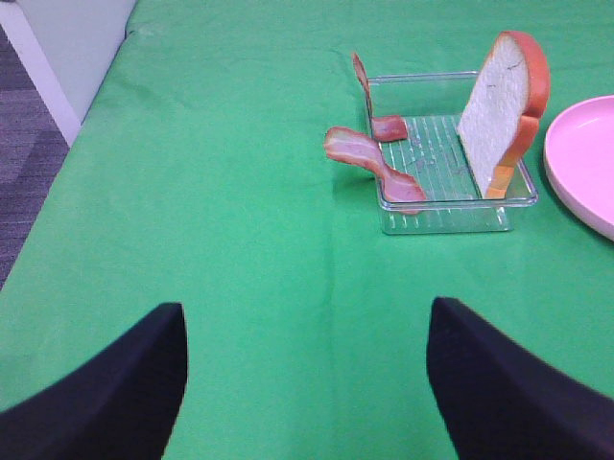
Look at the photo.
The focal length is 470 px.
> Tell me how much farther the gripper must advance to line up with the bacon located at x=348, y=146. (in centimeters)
31.1 centimeters.
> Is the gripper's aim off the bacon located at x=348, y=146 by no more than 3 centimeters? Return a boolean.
False
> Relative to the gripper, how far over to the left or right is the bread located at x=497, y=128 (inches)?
Right by 7.0 inches.
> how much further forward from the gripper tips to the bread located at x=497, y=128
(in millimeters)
324 millimeters.
